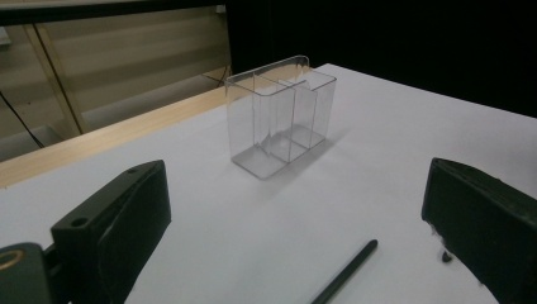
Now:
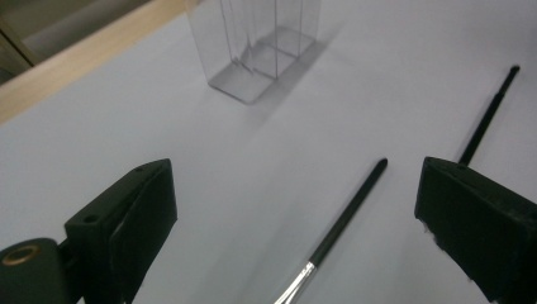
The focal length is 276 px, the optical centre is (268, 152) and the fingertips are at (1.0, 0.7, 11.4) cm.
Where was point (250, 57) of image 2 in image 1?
[268, 144]
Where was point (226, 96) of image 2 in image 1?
[244, 171]
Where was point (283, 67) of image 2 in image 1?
[295, 155]
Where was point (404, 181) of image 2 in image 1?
[392, 262]
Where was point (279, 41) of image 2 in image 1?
[294, 135]
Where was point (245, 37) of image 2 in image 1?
[267, 128]
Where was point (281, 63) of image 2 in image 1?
[294, 152]
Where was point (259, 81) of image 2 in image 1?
[273, 163]
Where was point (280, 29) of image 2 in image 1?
[296, 126]
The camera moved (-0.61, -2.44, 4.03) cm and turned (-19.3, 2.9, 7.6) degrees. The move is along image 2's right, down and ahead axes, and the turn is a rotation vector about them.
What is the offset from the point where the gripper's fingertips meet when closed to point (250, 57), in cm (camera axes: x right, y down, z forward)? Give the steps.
In image 1: (268, 144)
Lens distortion: small, but the point shifts too little to triangulate reliably
Depth ≈ 22.0 cm
Right of the camera = (x − centre x) × depth ÷ focal length = (250 − 268) × 22.0 ÷ 276 = -1.4 cm
Down from the camera = (y − centre y) × depth ÷ focal length = (57 − 152) × 22.0 ÷ 276 = -7.6 cm
Offset = (right, down, depth) − fingertips = (-1.4, -7.6, 22.0) − (1.0, 0.7, 11.4) = (-2.4, -8.3, 10.6) cm
Would the fingertips close on that exact spot? no
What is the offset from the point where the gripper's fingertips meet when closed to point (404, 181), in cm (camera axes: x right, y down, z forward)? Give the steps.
In image 1: (392, 262)
Lens distortion: small
Without the rotation = (392, 262) rotated by (19.3, -2.9, -7.6) degrees = (375, 148)
Parallax in y = 148 − 181 = -33 px
Pixels from centre = 148 − 152 = -4 px
Depth = (focal length × move down − pixels from centre × move ahead) ÷ parallax = (276 × (-2.44) − (-4) × 4.03) ÷ (-33) = (-673.44 − (-16.12)) ÷ (-33) = -657.32 ÷ (-33) = 19.9 cm
Right of the camera = (x − centre x) × depth ÷ focal length = (404 − 268) × 19.9 ÷ 276 = 9.8 cm
Down from the camera = (y − centre y) × depth ÷ focal length = (181 − 152) × 19.9 ÷ 276 = 2.1 cm
Offset = (right, down, depth) − fingertips = (9.8, 2.1, 19.9) − (1.0, 0.7, 11.4) = (8.8, 1.4, 8.5) cm
Would the fingertips close on that exact spot? no
